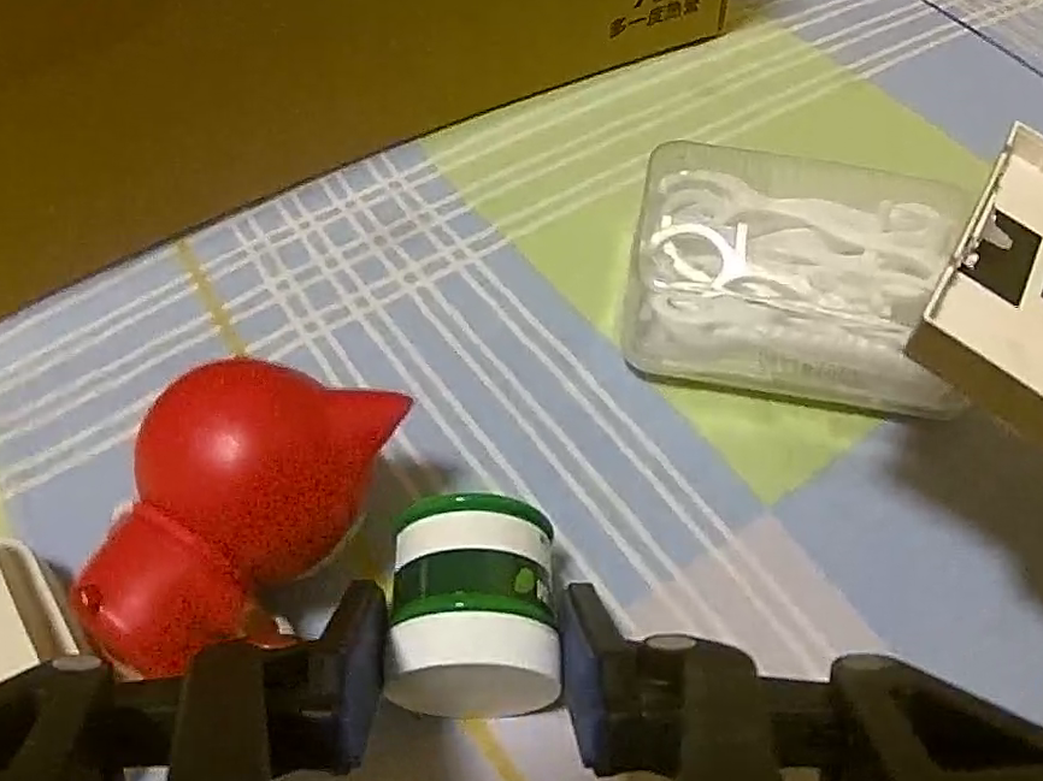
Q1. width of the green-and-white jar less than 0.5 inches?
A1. no

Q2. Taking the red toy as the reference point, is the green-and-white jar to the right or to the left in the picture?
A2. right

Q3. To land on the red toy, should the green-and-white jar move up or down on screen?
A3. up

